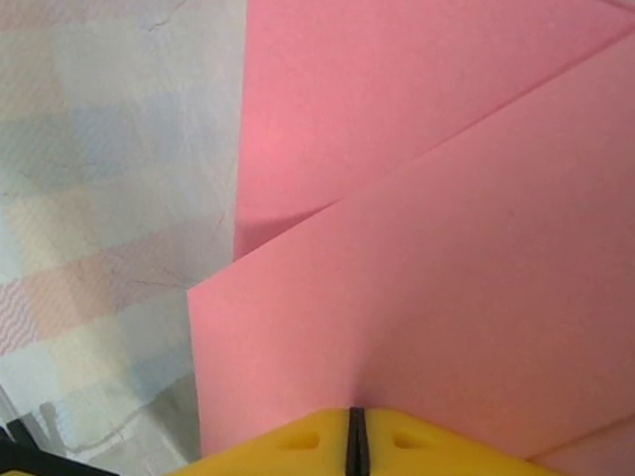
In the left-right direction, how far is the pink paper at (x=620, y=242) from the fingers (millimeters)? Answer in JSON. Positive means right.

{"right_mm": 24}

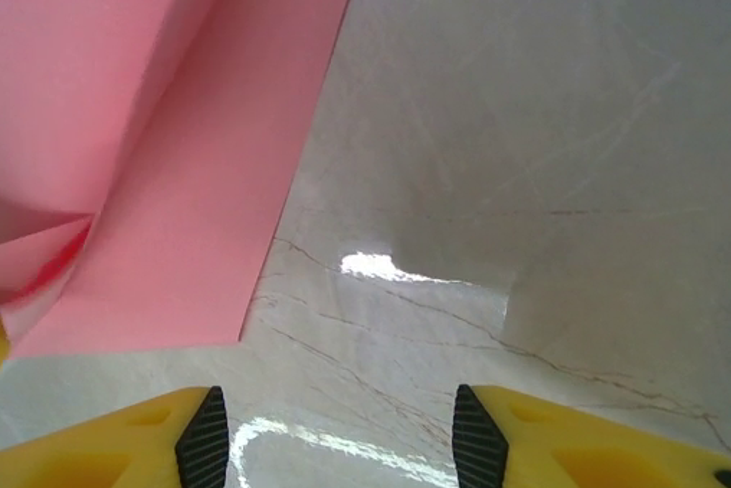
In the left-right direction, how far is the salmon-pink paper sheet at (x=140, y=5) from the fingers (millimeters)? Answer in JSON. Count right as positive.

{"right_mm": -42}

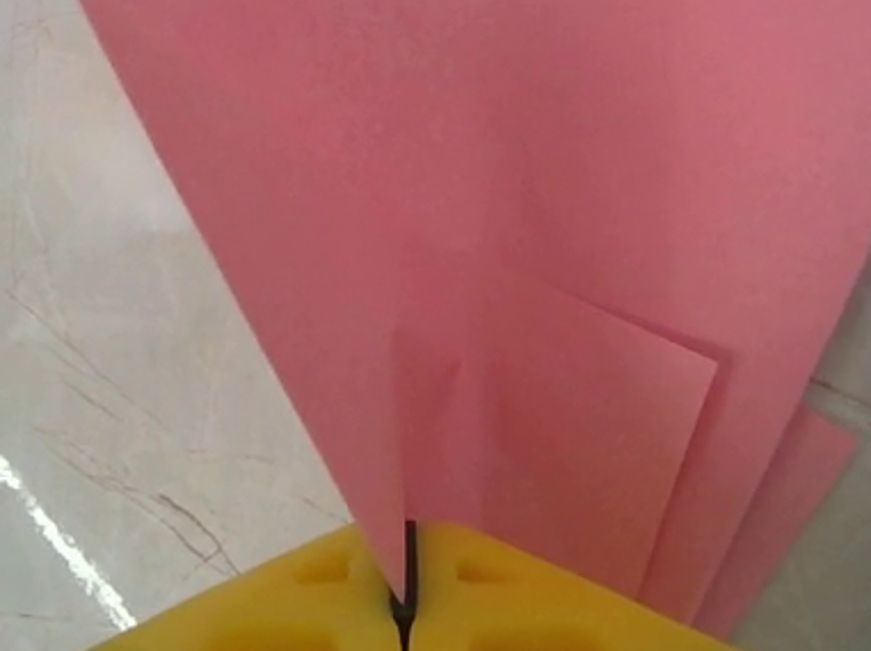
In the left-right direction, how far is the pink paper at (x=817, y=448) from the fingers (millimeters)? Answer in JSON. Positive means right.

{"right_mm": 40}

